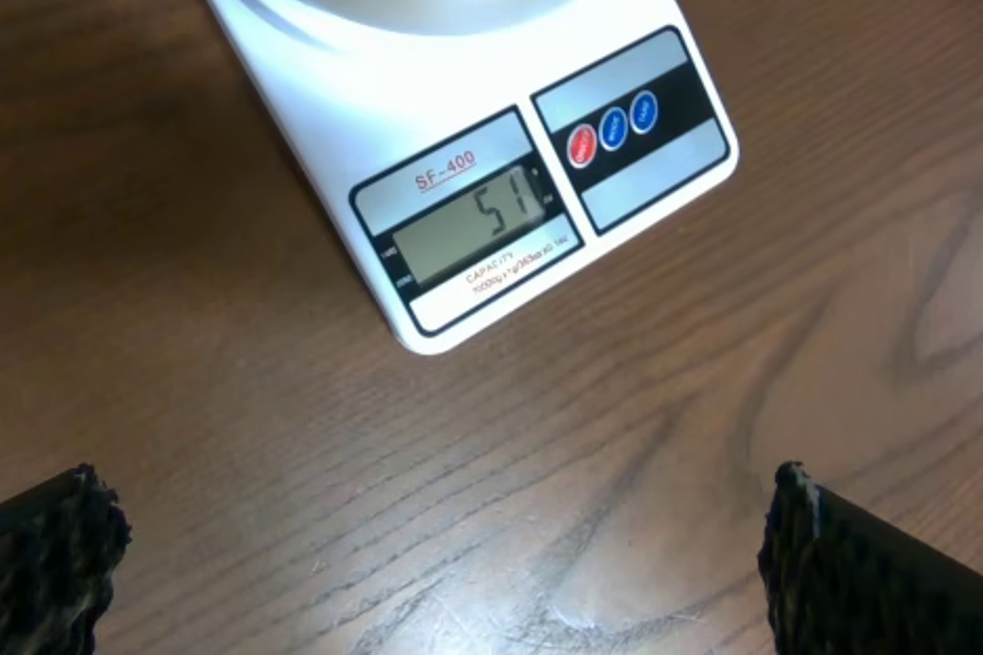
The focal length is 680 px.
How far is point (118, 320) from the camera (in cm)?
21.5
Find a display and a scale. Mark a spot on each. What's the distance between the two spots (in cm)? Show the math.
Display: at (496, 210), depth ≈ 23.1 cm
Scale: at (500, 148), depth ≈ 23.2 cm
Offset in the image plane ≈ 2.2 cm
Depth offset = 23.2 − 23.1 = 0.1 cm
Distance = √(offset in the image plane² + depth offset²) = √(2.2² + 0.1²) = 2.2 cm
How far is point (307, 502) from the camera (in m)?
0.222
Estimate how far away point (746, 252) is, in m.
0.274
